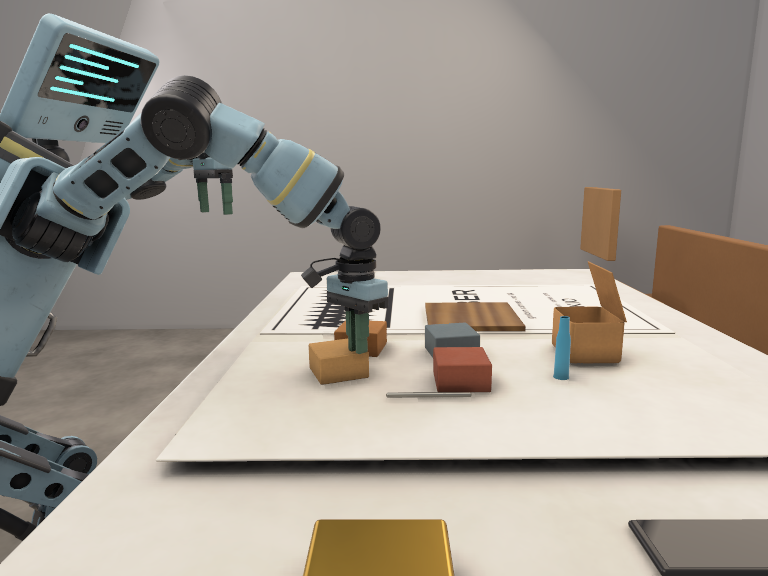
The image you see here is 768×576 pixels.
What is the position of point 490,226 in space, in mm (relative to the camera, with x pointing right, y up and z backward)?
(745, 430, -3702)

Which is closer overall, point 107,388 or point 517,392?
point 517,392

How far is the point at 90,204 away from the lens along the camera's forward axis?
2.732ft

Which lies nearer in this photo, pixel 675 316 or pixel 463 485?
pixel 463 485

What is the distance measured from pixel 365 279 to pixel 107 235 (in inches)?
18.57

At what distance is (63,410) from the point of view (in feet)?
8.500

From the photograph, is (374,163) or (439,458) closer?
(439,458)

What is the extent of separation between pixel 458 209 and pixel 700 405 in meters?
2.950

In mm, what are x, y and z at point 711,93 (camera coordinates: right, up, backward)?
(2156, 1280, -3486)

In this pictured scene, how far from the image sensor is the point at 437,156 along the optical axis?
11.827ft

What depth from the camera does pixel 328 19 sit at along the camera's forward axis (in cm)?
342.9

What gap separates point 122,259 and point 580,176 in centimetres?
327.2

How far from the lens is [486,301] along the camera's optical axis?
148.0 cm

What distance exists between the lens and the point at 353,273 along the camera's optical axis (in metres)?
0.879

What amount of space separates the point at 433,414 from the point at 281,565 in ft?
1.101

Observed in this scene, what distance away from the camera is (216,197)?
3692 millimetres

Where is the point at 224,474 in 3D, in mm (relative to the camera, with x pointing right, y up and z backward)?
(-210, -245, -697)

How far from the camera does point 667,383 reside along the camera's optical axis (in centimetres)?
90.6

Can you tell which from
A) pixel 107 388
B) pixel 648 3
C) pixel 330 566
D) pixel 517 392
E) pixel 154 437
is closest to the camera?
pixel 330 566

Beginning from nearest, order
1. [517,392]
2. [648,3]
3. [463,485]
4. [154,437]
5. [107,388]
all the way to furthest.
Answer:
[463,485], [154,437], [517,392], [107,388], [648,3]

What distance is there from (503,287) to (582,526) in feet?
3.630

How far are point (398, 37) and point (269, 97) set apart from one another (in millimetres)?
935

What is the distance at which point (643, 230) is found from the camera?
3.690 meters
